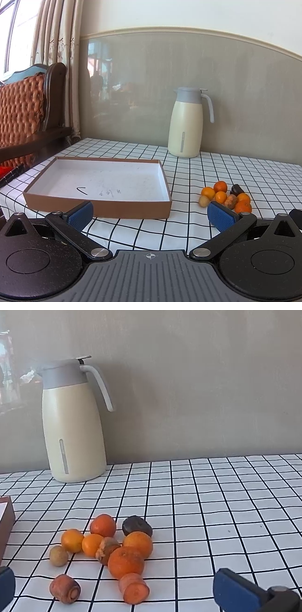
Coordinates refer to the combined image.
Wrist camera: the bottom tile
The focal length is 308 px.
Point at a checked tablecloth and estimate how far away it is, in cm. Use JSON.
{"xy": [266, 515], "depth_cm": 45.1}
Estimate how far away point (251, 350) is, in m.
0.63
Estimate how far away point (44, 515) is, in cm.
55.7
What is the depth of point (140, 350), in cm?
67.2
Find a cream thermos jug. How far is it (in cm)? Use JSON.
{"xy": [74, 424], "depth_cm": 63.7}
